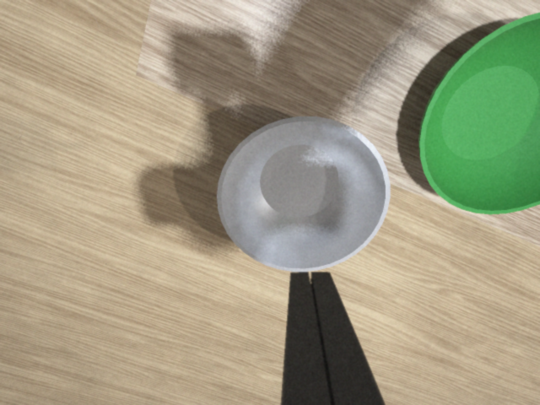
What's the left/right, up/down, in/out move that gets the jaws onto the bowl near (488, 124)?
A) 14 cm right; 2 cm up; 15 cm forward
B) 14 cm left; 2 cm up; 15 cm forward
A)
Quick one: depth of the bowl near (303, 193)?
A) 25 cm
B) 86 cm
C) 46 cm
A)
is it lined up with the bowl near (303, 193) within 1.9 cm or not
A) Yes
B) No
B)
